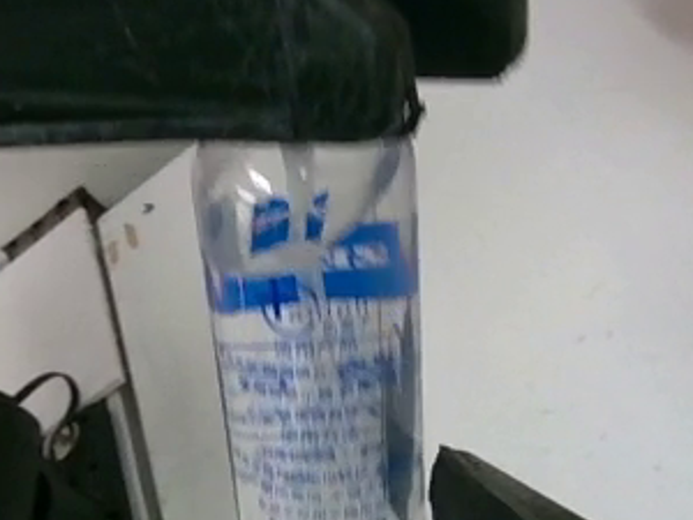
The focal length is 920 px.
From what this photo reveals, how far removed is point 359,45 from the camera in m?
0.104

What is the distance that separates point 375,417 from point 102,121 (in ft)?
0.185

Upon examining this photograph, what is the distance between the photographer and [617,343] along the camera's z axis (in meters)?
0.435

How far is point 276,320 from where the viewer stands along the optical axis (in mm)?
127

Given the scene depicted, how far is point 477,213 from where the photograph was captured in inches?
20.37

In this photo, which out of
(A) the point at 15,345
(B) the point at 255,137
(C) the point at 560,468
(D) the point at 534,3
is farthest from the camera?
(A) the point at 15,345

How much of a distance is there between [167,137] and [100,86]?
0.043 feet

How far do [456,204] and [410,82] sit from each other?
0.425 meters

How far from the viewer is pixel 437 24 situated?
13.1 centimetres

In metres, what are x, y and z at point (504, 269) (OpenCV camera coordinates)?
(0.079, 0.006, 0.489)

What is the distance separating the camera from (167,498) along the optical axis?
1.691 feet

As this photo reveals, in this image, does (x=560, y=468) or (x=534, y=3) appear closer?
(x=560, y=468)

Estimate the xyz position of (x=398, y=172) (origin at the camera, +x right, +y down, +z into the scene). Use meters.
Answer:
(0.007, -0.012, 0.128)

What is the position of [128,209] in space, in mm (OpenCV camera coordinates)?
(-167, -39, 692)

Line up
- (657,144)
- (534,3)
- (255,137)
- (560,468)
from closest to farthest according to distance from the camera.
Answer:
(255,137) → (560,468) → (657,144) → (534,3)

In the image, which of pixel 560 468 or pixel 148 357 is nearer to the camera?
pixel 560 468

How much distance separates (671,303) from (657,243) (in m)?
0.034

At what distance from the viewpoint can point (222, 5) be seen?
11.0 cm

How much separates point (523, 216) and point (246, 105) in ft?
1.316

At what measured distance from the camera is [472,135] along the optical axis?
552 millimetres

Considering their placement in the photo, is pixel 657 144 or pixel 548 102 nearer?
pixel 657 144

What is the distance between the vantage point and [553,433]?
1.395 feet

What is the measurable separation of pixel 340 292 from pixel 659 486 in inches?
12.03
